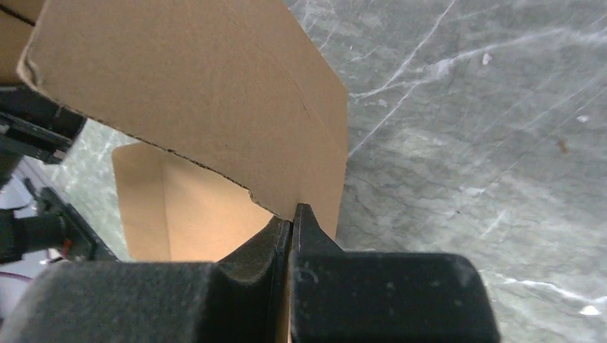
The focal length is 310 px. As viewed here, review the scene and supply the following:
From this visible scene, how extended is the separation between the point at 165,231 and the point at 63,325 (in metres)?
0.419

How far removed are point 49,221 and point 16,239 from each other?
5.0cm

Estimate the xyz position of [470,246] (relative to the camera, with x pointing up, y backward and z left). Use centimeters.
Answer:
(-6.2, -24.9, -13.0)

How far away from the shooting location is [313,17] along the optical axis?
0.308 meters

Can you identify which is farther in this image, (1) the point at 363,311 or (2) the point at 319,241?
(2) the point at 319,241

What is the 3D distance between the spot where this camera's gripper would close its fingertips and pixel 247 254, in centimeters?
6.8

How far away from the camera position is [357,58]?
28.8cm

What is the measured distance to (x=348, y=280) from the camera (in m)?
0.032

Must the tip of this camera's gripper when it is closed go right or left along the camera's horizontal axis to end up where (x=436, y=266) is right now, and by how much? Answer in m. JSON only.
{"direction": "right", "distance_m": 0.019}

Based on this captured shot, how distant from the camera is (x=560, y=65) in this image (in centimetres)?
21.6

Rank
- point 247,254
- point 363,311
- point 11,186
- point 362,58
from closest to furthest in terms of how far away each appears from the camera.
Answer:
1. point 363,311
2. point 247,254
3. point 362,58
4. point 11,186

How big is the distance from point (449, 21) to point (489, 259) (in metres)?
0.193

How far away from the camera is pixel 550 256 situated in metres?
0.224

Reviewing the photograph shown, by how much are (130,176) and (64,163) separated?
0.926ft

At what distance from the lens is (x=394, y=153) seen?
0.275 m

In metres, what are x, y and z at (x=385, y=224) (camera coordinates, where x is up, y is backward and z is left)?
(-0.050, -0.282, -0.069)

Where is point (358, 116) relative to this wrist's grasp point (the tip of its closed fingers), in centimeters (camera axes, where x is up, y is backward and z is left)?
(6.9, -14.1, -5.2)

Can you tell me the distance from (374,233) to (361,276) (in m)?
0.265

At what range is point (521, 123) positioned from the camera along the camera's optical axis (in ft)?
0.751

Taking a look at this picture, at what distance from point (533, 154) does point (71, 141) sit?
0.408m

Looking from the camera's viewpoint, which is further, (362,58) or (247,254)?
(362,58)

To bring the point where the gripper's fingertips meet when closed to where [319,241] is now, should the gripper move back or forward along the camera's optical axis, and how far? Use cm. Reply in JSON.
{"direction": "back", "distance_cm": 5.6}

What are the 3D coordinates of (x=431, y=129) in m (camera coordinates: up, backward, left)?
(0.034, -0.260, -0.102)

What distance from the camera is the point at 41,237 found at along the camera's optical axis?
519 mm

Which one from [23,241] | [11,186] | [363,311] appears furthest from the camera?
[11,186]

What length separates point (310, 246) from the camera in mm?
89

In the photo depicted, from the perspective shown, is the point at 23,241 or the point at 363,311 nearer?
the point at 363,311
